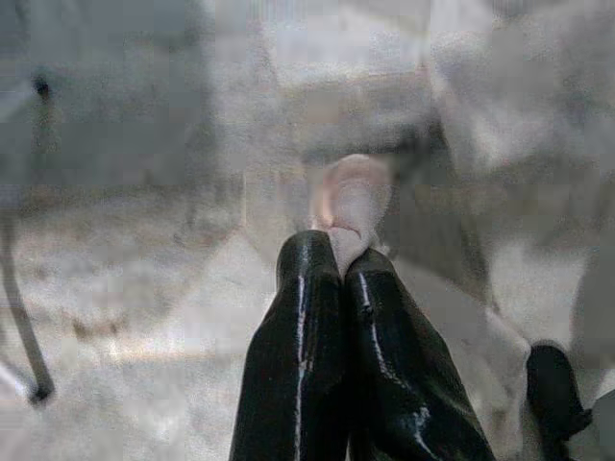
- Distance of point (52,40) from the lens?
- roughly 86 cm
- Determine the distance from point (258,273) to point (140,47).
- roughly 57 cm
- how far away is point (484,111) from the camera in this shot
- roughly 71 cm
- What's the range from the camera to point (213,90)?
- roughly 77 cm
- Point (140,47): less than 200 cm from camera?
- yes
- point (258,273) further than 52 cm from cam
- yes
